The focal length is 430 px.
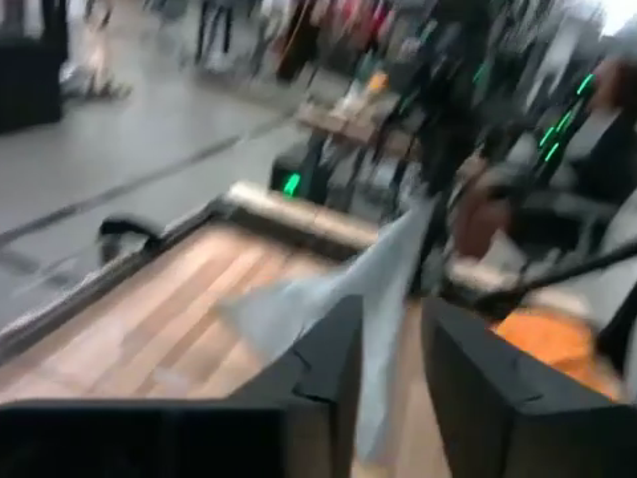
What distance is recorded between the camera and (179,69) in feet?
17.769

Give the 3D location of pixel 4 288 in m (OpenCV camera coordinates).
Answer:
(-1.301, 0.208, 1.907)

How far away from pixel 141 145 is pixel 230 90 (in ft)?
6.805

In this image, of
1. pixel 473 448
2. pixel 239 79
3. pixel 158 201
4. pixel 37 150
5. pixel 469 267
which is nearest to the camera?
pixel 473 448

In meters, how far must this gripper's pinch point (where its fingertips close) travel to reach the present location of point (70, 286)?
0.563

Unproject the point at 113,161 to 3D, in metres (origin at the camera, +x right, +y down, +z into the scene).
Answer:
(-1.450, -0.552, 3.206)

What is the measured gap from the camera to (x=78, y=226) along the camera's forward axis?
243.2 cm

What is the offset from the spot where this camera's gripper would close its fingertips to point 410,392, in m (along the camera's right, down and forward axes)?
(0.095, 0.172, 0.419)

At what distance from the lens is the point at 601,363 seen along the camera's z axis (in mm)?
652

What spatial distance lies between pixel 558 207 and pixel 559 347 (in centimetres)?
119.5

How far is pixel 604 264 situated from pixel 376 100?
5.487ft

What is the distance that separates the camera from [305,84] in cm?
492.7

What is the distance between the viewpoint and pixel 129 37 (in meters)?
5.620

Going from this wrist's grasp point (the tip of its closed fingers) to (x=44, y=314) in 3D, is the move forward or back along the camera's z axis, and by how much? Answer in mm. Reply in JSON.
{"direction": "forward", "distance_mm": 408}

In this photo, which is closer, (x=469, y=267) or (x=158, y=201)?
(x=469, y=267)

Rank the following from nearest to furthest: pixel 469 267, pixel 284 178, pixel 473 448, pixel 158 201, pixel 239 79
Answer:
pixel 473 448 < pixel 469 267 < pixel 284 178 < pixel 158 201 < pixel 239 79

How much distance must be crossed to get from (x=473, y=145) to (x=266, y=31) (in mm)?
5054

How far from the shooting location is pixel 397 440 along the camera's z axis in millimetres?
461

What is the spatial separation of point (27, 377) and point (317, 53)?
15.842 feet

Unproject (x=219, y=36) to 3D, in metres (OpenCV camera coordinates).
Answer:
(-1.167, -2.416, 5.262)

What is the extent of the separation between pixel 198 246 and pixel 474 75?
1.607ft

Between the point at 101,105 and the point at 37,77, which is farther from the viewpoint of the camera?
the point at 101,105

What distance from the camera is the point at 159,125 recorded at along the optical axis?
402.0 centimetres

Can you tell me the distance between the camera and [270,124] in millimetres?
4611

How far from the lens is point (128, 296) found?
0.583 metres

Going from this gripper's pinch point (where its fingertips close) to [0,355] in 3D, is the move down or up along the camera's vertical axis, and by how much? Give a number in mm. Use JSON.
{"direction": "down", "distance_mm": 98}

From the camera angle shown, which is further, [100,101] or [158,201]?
[100,101]
